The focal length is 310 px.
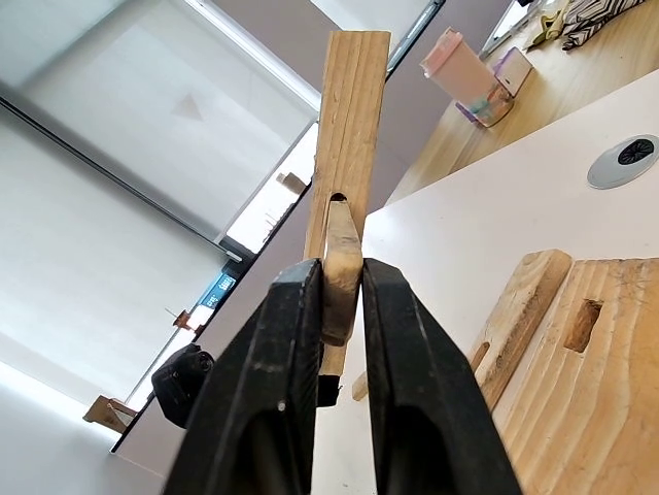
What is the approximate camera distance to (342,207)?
0.125m

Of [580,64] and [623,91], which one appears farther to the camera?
[580,64]

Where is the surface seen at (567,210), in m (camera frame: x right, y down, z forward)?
(0.216, -0.044, 0.291)

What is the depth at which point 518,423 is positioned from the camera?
18.6cm

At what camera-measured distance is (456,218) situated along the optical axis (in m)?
0.466

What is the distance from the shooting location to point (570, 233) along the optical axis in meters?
0.273

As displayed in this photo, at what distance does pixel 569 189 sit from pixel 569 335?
0.183 m

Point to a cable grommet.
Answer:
(629, 159)

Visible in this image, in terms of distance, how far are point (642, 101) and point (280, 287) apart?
398mm

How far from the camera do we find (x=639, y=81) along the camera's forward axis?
303mm

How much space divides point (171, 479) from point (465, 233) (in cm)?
42.9

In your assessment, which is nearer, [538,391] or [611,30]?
[538,391]

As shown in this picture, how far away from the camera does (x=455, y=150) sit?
675 mm

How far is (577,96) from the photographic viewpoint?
0.412m

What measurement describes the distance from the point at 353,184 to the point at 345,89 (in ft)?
0.133

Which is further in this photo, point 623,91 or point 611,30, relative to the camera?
point 611,30

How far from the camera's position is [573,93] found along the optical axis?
42.5 centimetres

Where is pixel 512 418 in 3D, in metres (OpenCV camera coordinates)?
(0.108, 0.098, 0.192)
